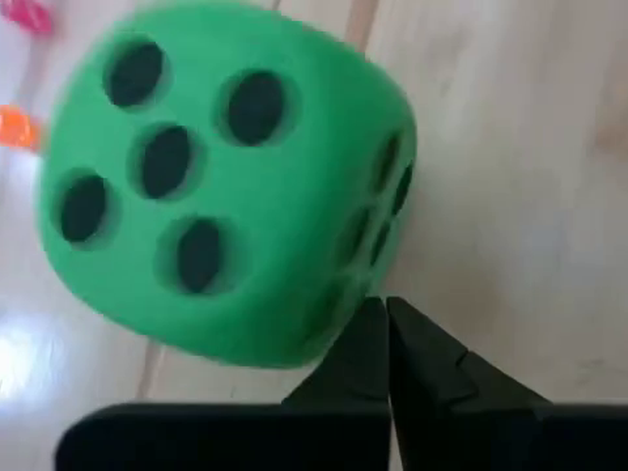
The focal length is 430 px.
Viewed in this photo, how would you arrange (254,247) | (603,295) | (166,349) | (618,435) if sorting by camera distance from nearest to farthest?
(618,435), (254,247), (603,295), (166,349)

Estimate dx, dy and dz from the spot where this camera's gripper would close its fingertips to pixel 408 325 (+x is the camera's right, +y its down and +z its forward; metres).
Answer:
(0.001, -0.002, -0.023)

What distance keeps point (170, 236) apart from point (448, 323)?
0.346 feet

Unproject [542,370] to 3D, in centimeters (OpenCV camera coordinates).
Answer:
(8.0, 4.7, 14.1)

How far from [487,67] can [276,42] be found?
0.358ft

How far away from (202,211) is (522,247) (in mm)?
115

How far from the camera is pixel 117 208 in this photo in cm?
9.7

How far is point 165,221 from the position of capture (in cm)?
9.3

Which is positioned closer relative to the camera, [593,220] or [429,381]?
[429,381]

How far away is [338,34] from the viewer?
185mm

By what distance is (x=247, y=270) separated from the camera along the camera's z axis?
0.087m

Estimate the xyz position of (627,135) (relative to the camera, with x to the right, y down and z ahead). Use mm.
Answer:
(113, -36, 143)

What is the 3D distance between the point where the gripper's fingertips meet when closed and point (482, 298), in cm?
6.0

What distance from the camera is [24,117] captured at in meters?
0.228

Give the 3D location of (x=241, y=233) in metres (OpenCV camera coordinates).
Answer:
(-0.014, 0.000, 0.087)

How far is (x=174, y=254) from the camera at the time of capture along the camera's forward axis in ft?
0.303

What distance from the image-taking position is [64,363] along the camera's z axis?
203 millimetres

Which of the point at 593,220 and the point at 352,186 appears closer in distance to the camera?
the point at 352,186

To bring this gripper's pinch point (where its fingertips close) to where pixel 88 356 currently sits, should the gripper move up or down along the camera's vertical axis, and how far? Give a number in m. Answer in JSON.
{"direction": "down", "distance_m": 0.035}

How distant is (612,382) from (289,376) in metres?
0.115

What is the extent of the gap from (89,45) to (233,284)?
20.3cm

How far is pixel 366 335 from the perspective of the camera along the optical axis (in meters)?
0.081

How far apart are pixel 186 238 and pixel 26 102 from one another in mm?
203

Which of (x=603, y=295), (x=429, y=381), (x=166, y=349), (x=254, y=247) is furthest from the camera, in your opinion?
(x=166, y=349)

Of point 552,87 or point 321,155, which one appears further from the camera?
point 552,87

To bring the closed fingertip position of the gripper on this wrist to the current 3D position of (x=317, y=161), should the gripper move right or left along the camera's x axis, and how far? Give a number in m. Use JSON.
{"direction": "left", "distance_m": 0.018}

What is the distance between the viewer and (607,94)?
5.78 inches
